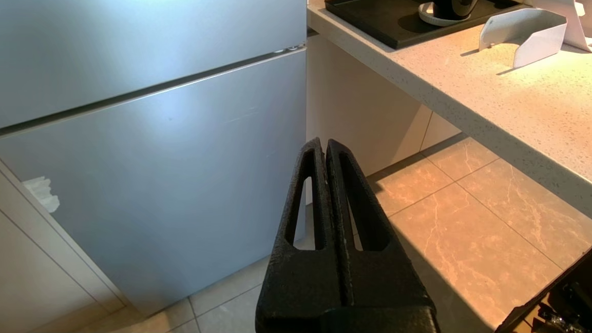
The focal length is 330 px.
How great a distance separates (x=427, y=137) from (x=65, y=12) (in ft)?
4.41

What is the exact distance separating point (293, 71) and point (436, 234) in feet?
3.03

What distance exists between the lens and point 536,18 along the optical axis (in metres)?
0.60

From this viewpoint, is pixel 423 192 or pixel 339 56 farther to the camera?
pixel 423 192

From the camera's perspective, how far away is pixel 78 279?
3.089ft

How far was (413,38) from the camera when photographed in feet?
1.99

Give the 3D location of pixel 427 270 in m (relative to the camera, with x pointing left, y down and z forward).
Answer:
(-0.478, 0.376, 1.210)

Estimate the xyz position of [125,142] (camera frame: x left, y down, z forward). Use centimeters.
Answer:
(34.3, -4.9, 66.5)

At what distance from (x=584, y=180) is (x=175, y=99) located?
65.9cm

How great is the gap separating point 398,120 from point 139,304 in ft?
3.56

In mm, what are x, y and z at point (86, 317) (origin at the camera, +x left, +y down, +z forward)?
(679, 489, 1078)

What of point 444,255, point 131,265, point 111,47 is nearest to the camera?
point 111,47

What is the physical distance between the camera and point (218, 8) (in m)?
0.59

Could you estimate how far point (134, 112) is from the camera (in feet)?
2.09

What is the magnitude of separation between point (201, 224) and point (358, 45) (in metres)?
0.63

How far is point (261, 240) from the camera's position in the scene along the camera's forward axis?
1.14 metres

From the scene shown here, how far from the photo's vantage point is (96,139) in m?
0.63

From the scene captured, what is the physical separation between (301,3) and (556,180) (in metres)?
0.54

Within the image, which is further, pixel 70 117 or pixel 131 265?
pixel 131 265

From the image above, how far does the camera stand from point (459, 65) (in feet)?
1.84

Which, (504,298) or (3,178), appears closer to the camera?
(3,178)

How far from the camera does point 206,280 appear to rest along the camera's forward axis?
112.4 cm

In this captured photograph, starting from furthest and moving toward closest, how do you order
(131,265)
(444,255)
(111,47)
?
(444,255) > (131,265) > (111,47)
